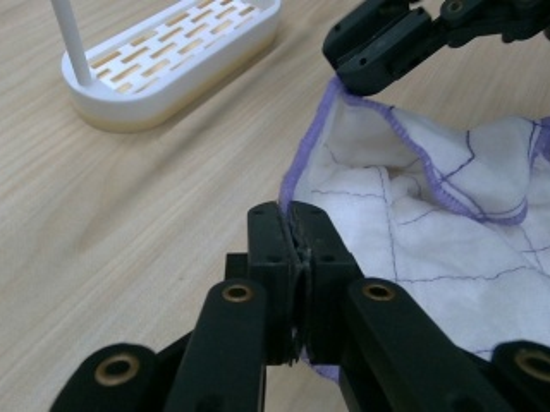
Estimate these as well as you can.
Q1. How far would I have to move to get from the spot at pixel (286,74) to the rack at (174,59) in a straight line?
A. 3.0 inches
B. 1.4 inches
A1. A

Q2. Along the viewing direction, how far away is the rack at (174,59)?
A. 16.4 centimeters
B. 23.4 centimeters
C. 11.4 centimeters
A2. B

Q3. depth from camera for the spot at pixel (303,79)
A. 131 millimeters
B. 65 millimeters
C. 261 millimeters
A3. C

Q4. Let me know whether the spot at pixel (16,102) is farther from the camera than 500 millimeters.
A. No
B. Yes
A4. A

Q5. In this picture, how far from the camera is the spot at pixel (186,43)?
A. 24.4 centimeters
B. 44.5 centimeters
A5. A

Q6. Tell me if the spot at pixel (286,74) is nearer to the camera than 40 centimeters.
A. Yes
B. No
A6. A

